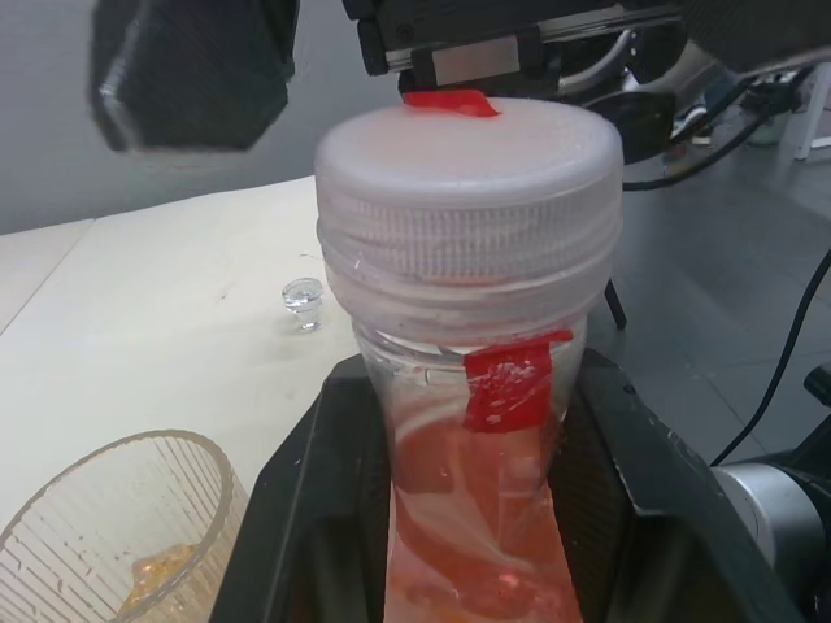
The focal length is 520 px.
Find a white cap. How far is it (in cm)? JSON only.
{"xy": [469, 230], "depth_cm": 5.2}
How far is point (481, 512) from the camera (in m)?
0.073
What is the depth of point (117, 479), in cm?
17.6
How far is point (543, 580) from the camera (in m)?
0.082
